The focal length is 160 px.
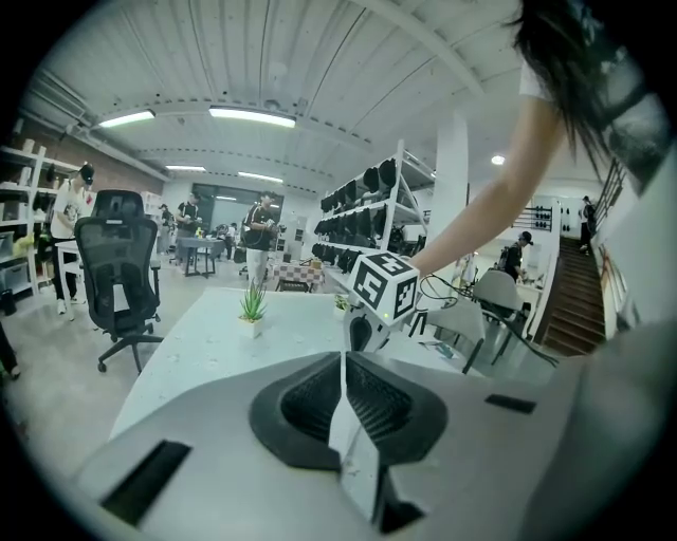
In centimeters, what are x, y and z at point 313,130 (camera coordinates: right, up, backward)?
(-40.7, 222.9, -198.7)

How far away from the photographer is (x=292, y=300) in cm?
60.4

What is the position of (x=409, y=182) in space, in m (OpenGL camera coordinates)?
(0.785, 1.013, -1.560)

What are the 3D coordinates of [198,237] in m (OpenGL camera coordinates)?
(-2.968, 0.745, -2.663)

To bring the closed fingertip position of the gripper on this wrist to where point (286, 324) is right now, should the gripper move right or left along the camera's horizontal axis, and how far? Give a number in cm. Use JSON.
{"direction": "left", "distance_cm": 15.8}

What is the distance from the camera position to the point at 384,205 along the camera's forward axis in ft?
4.123

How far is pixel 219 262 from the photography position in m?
4.066

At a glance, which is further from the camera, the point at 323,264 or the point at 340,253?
the point at 323,264

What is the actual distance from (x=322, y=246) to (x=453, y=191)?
1.982m

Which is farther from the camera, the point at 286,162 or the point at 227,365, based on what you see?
the point at 286,162

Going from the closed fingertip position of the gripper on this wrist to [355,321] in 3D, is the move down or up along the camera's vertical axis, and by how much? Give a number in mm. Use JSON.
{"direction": "down", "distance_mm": 33}

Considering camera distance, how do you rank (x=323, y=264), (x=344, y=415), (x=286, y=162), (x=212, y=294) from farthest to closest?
(x=286, y=162)
(x=323, y=264)
(x=212, y=294)
(x=344, y=415)

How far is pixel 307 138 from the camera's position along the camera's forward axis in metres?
2.573

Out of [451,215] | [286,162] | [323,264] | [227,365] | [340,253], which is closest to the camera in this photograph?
[227,365]

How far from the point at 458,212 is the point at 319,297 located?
1425 mm

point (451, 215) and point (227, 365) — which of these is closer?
point (227, 365)

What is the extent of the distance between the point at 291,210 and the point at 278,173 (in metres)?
1.244

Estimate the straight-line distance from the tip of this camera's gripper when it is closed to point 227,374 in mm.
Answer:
255

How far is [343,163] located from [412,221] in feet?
9.202

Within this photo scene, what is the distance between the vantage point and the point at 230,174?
4.084m

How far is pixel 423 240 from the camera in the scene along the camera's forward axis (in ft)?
4.821

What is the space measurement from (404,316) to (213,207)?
6.160 m

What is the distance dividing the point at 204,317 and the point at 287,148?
3.995 m

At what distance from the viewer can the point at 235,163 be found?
3.631 m

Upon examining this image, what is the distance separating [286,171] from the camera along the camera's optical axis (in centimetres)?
414.3

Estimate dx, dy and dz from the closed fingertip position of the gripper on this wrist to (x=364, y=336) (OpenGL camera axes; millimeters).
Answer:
(34, -57, -151)

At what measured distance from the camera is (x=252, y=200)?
4569 mm
